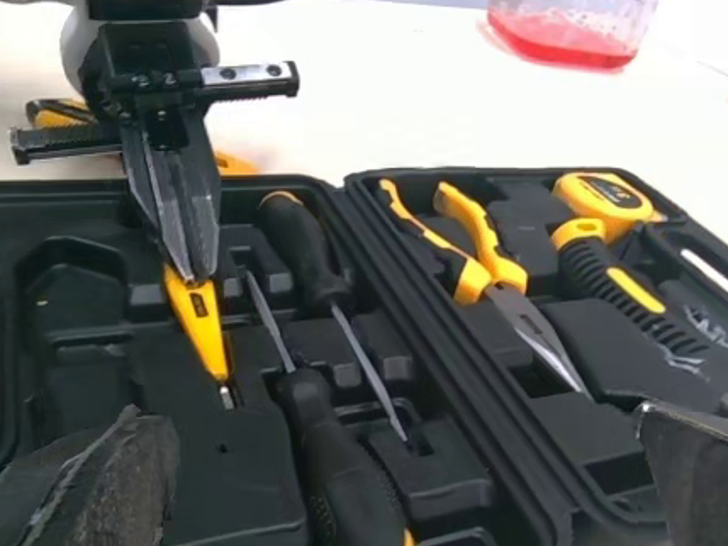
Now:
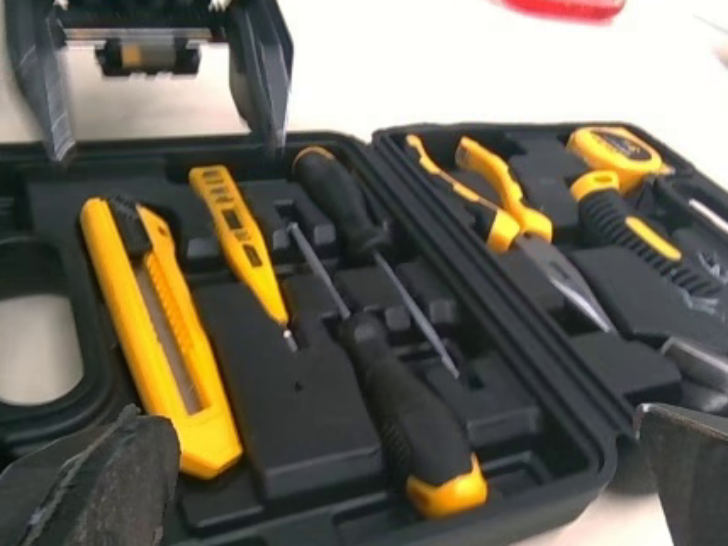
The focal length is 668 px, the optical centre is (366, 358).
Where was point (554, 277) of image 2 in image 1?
[523, 331]
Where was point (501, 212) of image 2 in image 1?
[472, 261]
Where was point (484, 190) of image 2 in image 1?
[457, 238]
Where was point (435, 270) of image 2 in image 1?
[394, 322]
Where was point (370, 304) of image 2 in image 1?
[318, 359]
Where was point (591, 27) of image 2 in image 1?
[601, 76]
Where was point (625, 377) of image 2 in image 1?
[585, 448]
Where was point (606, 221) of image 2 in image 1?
[587, 271]
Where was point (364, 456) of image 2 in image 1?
[285, 531]
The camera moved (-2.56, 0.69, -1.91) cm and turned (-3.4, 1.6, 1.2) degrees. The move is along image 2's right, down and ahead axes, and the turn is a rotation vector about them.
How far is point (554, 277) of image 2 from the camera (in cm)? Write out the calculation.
In image 1: (523, 331)
Lens distortion: small
With the camera's turn undone = (523, 331) rotated by (3.4, -1.6, -1.2) degrees = (503, 288)
Shift in x = 503 - 554 = -51 px
Pixels from centre = 503 - 366 = 137 px
Depth = (focal length × move right - pixels from centre × move ahead) / shift = (668 × (-2.56) - 137 × (-1.91)) / (-51) = (-1710.08 - (-261.67)) / (-51) = -1448.41 / (-51) = 28.4 cm
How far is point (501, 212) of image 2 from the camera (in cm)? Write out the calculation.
In image 1: (472, 261)
Lens distortion: small
With the camera's turn undone = (472, 261) rotated by (3.4, -1.6, -1.2) degrees = (451, 219)
Shift in x = 451 - 501 = -50 px
Pixels from centre = 451 - 366 = 85 px
Depth = (focal length × move right - pixels from centre × move ahead) / shift = (668 × (-2.56) - 85 × (-1.91)) / (-50) = (-1710.08 - (-162.35)) / (-50) = -1547.73 / (-50) = 31.0 cm
